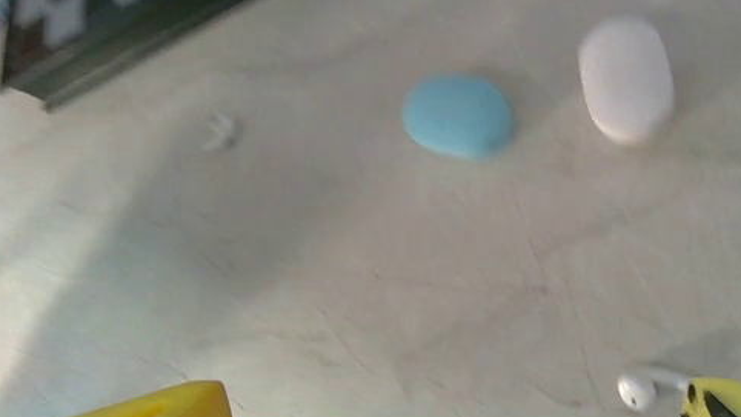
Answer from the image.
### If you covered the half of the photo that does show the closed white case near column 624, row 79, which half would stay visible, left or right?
Left

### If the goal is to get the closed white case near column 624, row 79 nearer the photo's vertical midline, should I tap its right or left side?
Right

